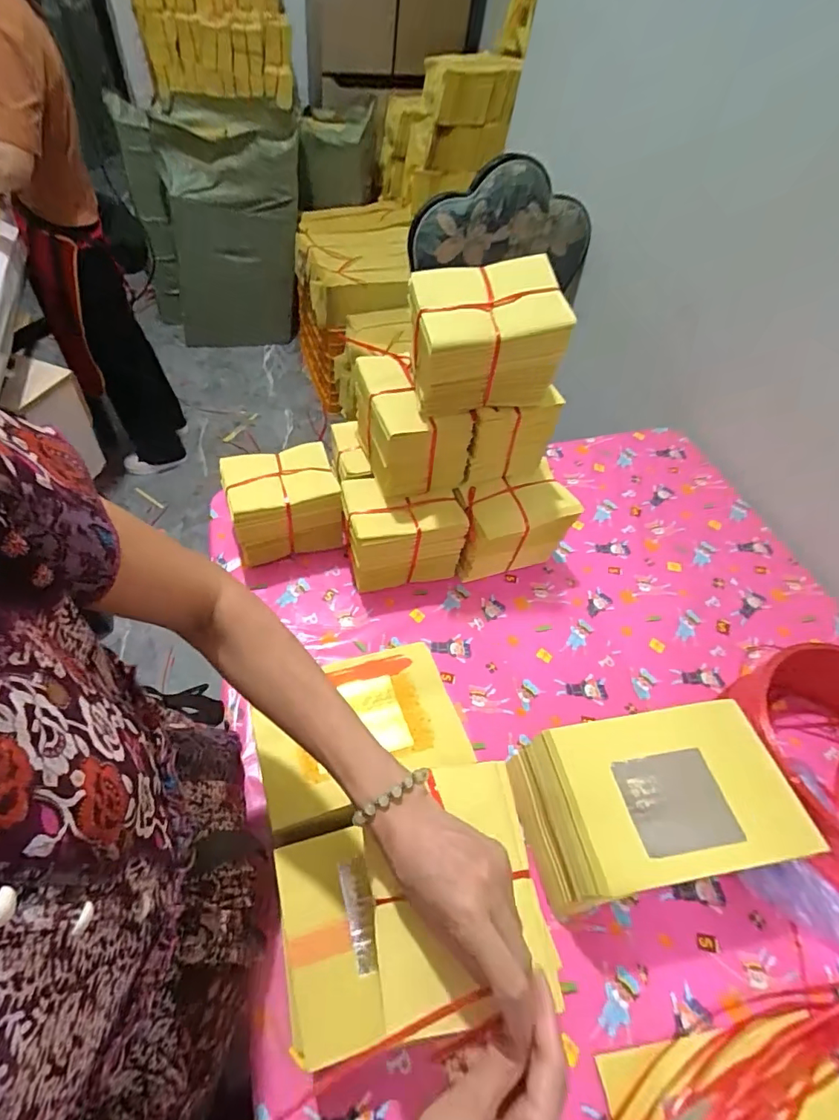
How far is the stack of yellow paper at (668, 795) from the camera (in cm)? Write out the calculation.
Endpoints: (524, 842), (786, 779)
Actual size ≈ 30.6 cm
Size in the image = √((786 − 524)² + (842 − 779)²) = 269 px
Focal length ≈ 490 px
Depth = focal length × actual size / size in the image = 490 × 30.6 / 269 = 55.7 cm
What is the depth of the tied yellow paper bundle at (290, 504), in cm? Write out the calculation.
Endpoints: (229, 513), (341, 489)
Actual size ≈ 18.4 cm
Size in the image = √((341 − 229)² + (513 − 489)²) = 115 px
Depth = focal length × actual size / size in the image = 490 × 18.4 / 115 = 78.4 cm
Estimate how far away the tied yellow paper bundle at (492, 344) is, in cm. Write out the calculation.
Endpoints: (412, 321), (576, 321)
Actual size ≈ 20.5 cm
Size in the image = 576 − 412 = 164 px
Depth = focal length × actual size / size in the image = 490 × 20.5 / 164 = 61.2 cm
